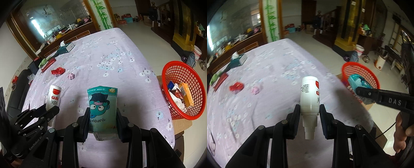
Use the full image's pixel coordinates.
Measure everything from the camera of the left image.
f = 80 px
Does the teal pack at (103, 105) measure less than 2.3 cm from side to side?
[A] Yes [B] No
B
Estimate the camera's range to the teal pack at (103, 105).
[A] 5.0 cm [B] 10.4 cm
B
